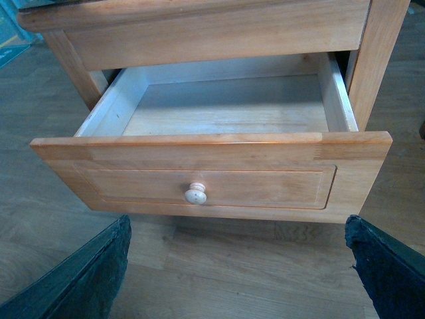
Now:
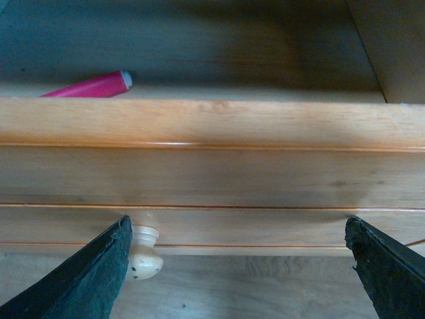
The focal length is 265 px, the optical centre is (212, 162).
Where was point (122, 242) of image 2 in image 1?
on the gripper
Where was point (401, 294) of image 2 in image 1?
on the gripper
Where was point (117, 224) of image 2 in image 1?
on the gripper
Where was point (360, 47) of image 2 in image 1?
[318, 83]
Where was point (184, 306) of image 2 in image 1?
[229, 254]
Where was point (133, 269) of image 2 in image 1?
moved
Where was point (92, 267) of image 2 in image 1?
on the gripper
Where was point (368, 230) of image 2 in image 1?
on the gripper
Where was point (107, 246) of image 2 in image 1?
on the gripper
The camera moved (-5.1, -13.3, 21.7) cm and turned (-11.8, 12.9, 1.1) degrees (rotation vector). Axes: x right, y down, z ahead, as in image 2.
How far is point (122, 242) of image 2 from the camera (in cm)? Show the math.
Same point in image 1: it moves with the camera, so can't triangulate
Estimated depth ~ 8.6 cm
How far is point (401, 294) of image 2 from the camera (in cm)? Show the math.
Same point in image 1: it moves with the camera, so can't triangulate
Estimated depth ~ 7.3 cm
